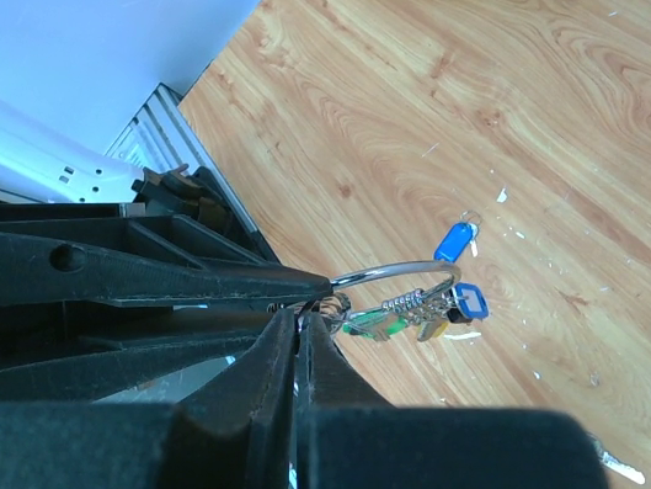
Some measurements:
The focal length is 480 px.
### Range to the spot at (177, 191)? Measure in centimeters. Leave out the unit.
52.6

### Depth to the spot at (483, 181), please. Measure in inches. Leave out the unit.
18.5

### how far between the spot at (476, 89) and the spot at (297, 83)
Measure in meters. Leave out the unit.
0.241

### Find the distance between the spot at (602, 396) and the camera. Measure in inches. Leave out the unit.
14.9

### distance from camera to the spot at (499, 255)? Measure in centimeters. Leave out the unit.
44.7

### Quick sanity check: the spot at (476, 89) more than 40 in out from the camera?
Nope

